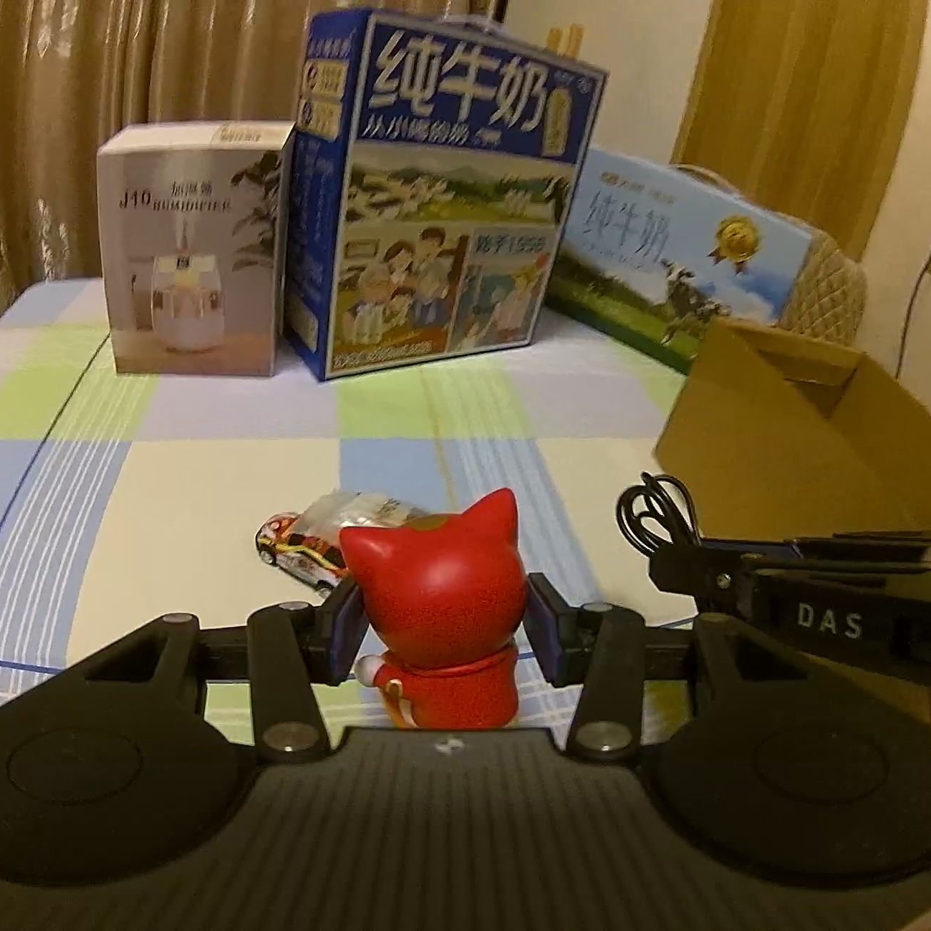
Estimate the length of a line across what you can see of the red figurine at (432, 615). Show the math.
True span ≈ 3.9 cm
Opposite edges: (371, 623), (525, 604)
Span in pixels = sqrt((525 - 371)^2 + (623 - 604)^2) = 155 px
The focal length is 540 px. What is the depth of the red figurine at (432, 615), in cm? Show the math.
Distance from the camera = focal length * true span / span in pixels = 540 * 3.9 / 155 = 13.6 cm
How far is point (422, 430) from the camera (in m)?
0.39
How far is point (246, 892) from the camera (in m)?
0.03
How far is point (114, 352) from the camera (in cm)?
35.4
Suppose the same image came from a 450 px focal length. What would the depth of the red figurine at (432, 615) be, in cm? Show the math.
Distance from the camera = focal length * true span / span in pixels = 450 * 3.9 / 155 = 11.3 cm
